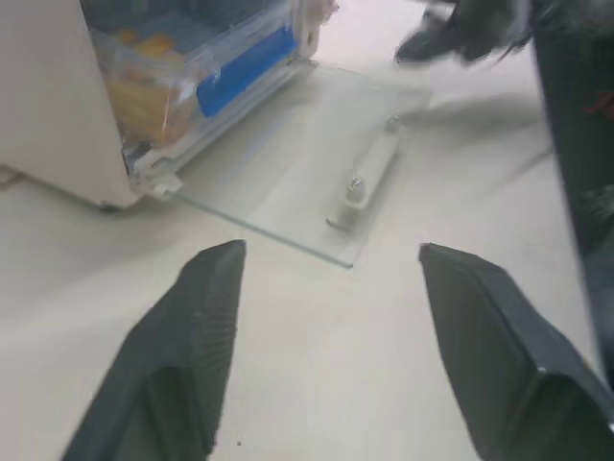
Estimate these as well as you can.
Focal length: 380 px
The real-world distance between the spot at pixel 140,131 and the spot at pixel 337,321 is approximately 16.2 centimeters.
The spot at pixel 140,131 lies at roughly 22.7 centimeters from the camera.
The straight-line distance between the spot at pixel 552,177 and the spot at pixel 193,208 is 30.2 centimeters.
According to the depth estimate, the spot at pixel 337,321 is 21.4 centimeters from the camera.
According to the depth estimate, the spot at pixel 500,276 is 7.4 centimeters from the camera.
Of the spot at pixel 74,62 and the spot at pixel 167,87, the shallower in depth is the spot at pixel 74,62.
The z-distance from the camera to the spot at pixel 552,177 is 32.7 centimeters.
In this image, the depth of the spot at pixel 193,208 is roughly 26.6 centimeters.
